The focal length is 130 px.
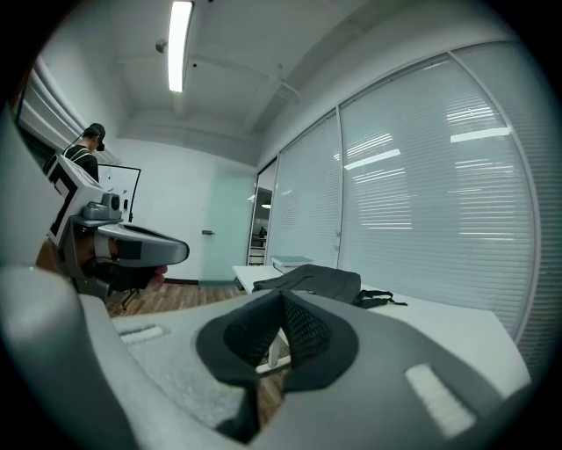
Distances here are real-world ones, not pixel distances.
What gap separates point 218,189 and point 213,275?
5.246ft

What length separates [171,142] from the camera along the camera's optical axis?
6.135 ft

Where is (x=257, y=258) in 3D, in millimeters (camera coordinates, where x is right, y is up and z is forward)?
(-521, -716, 2730)

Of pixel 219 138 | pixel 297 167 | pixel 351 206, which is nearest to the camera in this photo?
pixel 351 206

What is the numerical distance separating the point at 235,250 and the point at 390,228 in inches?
93.57

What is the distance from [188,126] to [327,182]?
3008 millimetres

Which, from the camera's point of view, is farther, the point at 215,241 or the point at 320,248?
the point at 215,241

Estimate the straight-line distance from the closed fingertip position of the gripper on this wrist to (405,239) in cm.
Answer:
75.1

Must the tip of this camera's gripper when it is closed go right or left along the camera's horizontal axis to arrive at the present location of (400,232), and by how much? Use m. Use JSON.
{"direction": "right", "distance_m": 0.616}

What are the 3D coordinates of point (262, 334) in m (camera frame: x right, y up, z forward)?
(-0.014, -0.075, 0.075)

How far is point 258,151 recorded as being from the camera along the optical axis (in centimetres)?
275.1

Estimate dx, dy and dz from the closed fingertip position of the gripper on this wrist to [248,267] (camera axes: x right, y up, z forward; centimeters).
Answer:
(-21.6, -22.5, 72.0)

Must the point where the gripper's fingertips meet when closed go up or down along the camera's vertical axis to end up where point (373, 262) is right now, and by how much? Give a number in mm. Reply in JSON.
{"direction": "down", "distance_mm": 159}

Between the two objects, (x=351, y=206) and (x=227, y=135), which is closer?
(x=351, y=206)

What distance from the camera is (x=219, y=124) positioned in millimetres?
2327

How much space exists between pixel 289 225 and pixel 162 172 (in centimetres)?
245.0

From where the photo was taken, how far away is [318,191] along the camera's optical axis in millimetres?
1126

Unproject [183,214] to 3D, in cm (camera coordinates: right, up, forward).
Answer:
(-172.5, 19.1, 198.8)

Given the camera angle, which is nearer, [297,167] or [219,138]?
[297,167]

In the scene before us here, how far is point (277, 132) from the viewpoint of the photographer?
2070 mm

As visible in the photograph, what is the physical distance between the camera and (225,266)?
2301 mm

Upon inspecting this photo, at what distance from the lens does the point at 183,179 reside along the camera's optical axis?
6.554 ft

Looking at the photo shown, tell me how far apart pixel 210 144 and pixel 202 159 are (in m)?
0.383

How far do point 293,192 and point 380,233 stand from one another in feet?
3.283

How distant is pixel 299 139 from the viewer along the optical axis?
4.985 ft

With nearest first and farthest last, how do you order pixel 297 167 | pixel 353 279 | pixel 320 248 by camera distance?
pixel 353 279 → pixel 320 248 → pixel 297 167

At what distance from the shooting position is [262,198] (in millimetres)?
2771
